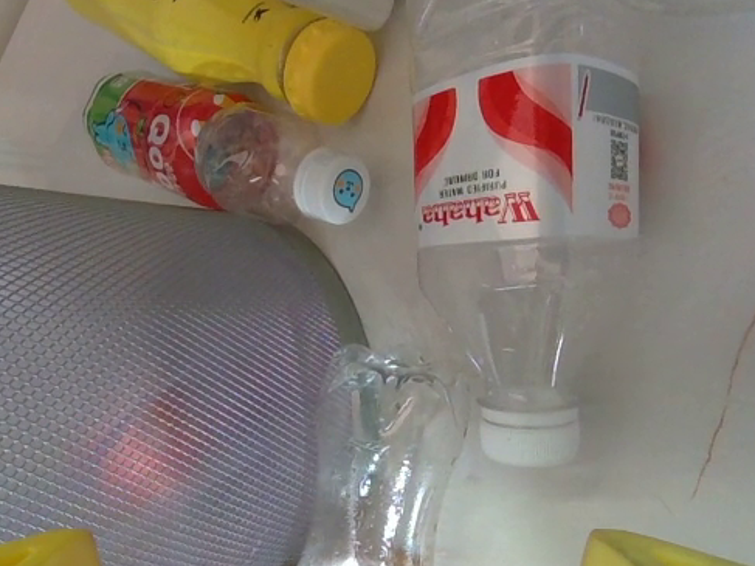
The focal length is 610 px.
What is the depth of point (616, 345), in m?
0.211
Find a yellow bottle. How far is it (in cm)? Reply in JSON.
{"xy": [227, 17], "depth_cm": 27.3}
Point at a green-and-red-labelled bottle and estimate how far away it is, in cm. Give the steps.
Pixel: (188, 126)
Opposite edges: (145, 179), (176, 82)
Size in pixels = √((176 − 145)² + (179 − 82)²) = 102 px
Actual size ≈ 5.3 cm
Depth = focal length × actual size ÷ size in pixels = 610 × 5.3 ÷ 102 = 31.7 cm
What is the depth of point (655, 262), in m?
0.199
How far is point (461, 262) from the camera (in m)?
0.186
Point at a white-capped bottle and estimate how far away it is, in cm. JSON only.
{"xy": [529, 141], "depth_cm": 16.6}
